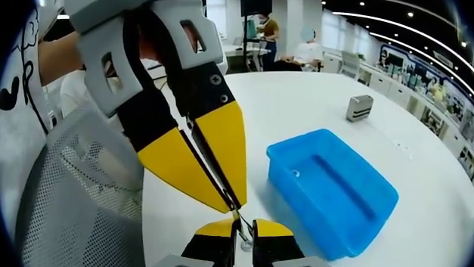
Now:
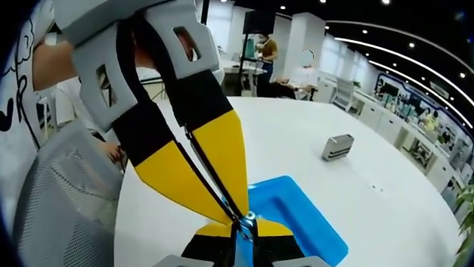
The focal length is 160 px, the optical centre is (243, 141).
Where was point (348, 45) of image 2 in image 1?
[347, 18]
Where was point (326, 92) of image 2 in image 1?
[333, 66]
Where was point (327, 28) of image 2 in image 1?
[324, 3]
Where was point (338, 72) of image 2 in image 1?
[341, 46]
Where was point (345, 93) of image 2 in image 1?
[352, 65]
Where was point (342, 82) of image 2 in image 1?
[346, 54]
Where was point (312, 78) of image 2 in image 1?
[317, 52]
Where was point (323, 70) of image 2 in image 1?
[326, 45]
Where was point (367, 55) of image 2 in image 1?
[367, 27]
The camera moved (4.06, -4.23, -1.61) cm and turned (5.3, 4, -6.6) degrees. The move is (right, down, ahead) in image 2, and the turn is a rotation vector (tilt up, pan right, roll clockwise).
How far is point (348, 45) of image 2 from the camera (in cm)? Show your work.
In image 1: (347, 18)
Lens distortion: too large to triangulate
Estimated depth ~ 377.6 cm
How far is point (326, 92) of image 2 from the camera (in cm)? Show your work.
In image 1: (333, 66)
Lens distortion: too large to triangulate
Estimated depth ~ 260.5 cm
